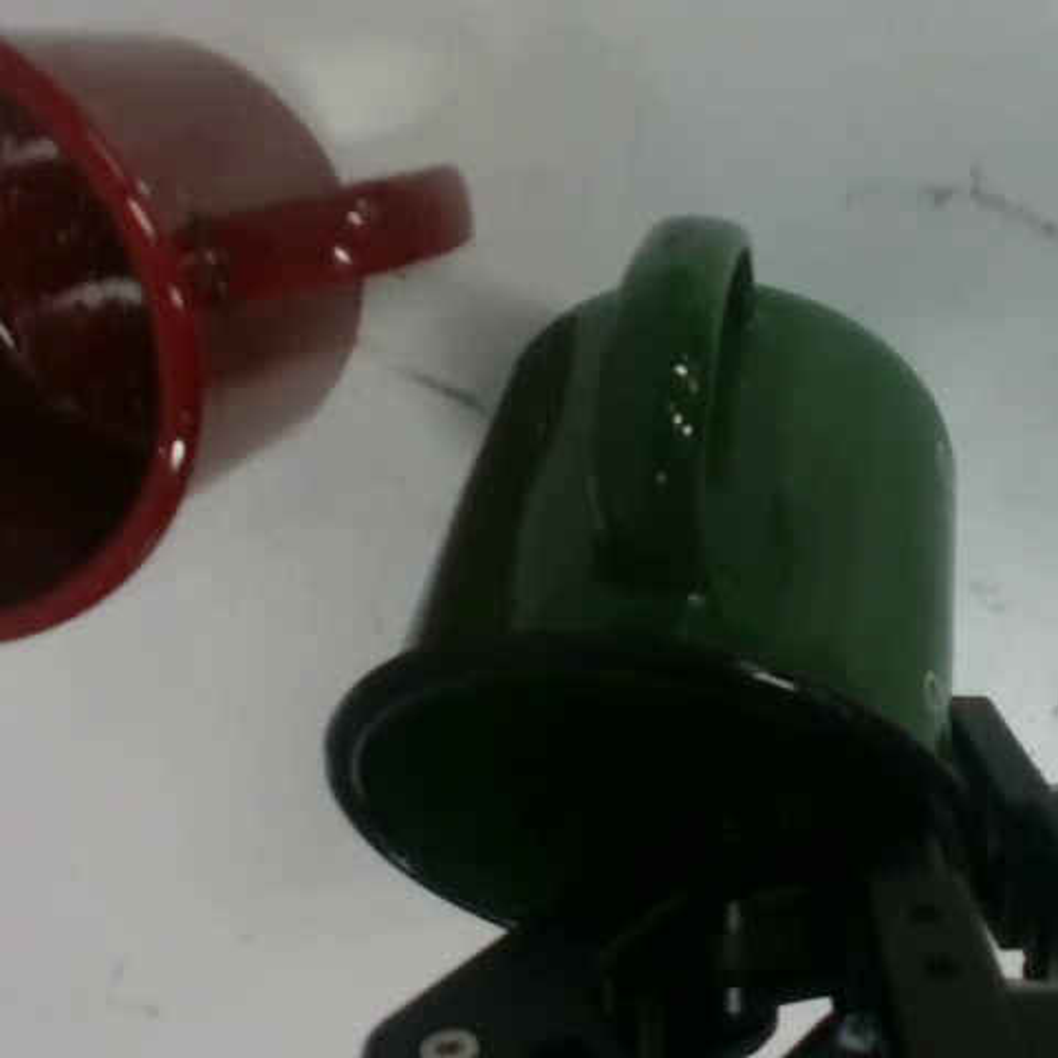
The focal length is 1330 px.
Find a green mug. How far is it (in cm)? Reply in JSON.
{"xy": [624, 552], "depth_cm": 13.1}
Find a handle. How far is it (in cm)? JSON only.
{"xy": [380, 225], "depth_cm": 21.2}
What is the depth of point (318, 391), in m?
0.275
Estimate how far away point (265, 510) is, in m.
0.296
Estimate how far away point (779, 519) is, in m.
0.144
